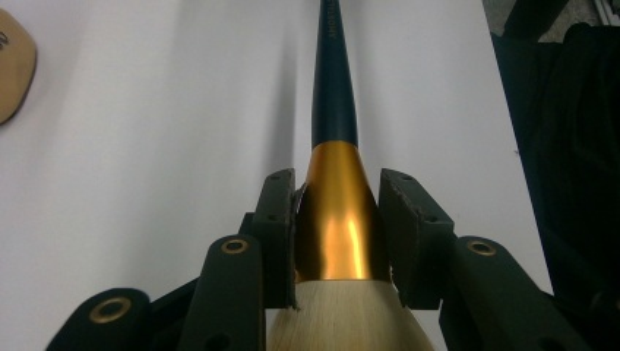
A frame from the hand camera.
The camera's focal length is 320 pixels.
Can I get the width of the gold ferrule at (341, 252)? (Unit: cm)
Maybe 2.1 cm.
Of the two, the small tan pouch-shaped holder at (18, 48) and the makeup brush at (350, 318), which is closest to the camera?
The makeup brush is nearer the lens.
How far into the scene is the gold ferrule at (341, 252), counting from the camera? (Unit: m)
0.073 m.
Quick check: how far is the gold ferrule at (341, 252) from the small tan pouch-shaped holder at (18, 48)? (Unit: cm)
It's about 25.0 cm.
